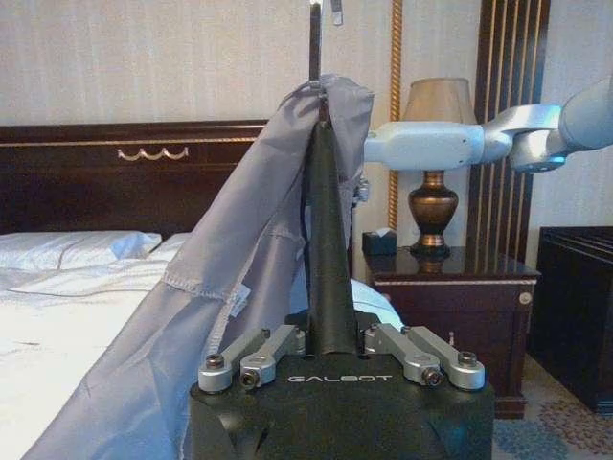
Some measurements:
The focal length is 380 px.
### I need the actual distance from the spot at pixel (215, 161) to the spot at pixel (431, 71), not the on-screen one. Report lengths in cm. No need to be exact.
About 111 cm, straight-line.

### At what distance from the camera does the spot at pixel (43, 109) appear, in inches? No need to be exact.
The spot at pixel (43, 109) sits about 72 in away.

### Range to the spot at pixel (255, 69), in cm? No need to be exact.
It's 178 cm away.

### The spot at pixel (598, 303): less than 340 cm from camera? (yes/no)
Yes.

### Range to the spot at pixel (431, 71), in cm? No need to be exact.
177 cm.

